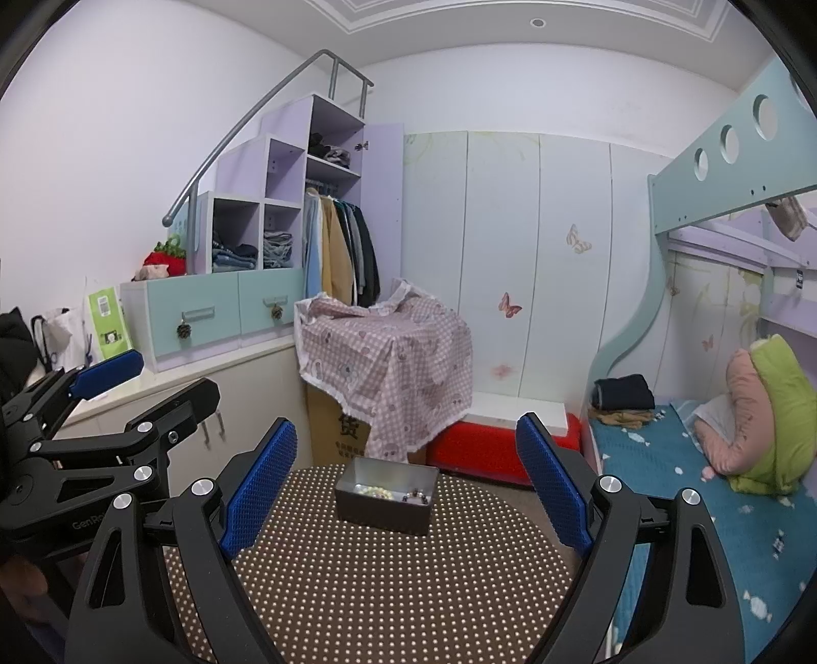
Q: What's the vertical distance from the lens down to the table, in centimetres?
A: 37.7
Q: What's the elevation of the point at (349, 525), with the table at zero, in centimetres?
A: 0.0
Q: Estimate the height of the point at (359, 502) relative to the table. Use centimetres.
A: 5.1
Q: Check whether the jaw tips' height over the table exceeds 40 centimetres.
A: no
